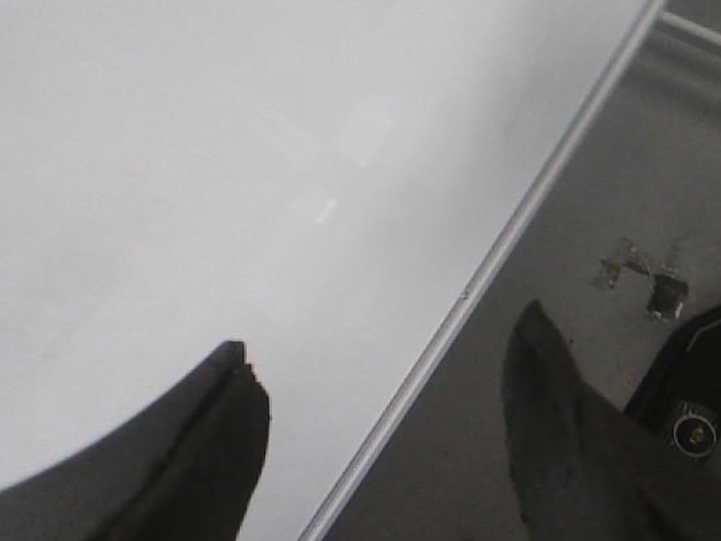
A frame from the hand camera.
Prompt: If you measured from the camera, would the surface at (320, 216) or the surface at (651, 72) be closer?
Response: Looks like the surface at (320, 216).

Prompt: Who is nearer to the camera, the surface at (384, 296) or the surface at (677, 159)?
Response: The surface at (384, 296).

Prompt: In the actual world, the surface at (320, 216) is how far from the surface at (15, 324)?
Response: ~15 cm

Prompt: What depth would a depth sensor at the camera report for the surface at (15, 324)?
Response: Depth: 29 cm.

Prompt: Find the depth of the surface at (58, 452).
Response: The depth is 32 cm.

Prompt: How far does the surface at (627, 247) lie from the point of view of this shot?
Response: That's 110 cm.

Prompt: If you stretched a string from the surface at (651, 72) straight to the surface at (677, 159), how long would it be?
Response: About 17 cm, straight-line.

